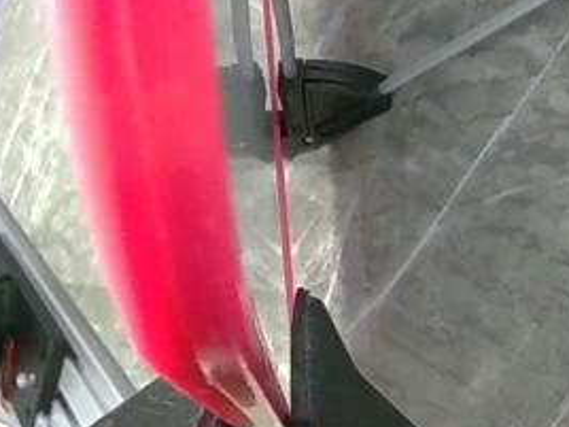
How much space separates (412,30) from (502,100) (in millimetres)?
55

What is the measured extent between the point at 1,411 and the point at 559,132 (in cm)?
48.2

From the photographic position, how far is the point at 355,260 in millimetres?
311

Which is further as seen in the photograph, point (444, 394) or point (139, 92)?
point (444, 394)

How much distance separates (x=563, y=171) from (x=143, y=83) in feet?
0.679

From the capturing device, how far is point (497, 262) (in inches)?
10.03

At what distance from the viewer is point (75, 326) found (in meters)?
0.522

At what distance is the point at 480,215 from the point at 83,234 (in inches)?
13.18

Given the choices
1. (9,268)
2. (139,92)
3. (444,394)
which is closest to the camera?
(139,92)

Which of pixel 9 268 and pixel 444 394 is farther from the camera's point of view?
pixel 9 268

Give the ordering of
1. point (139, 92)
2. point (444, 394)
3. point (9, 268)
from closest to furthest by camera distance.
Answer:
point (139, 92) < point (444, 394) < point (9, 268)

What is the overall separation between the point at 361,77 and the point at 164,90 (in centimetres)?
25.9

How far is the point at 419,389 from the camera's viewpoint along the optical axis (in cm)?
27.5

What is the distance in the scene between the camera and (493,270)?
0.256 m

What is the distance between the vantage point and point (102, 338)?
1.614ft

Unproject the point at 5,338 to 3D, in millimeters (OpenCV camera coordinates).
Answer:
(-194, 87, 586)

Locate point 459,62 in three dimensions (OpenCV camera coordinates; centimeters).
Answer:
(5.9, -5.1, 27.9)

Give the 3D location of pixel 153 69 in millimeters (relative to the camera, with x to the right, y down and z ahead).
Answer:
(-8, -9, 53)

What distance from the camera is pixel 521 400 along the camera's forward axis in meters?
0.241

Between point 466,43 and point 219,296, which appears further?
point 466,43

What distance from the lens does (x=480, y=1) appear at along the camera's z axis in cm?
27.6

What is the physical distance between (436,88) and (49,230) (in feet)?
1.232

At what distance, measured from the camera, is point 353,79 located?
0.306m
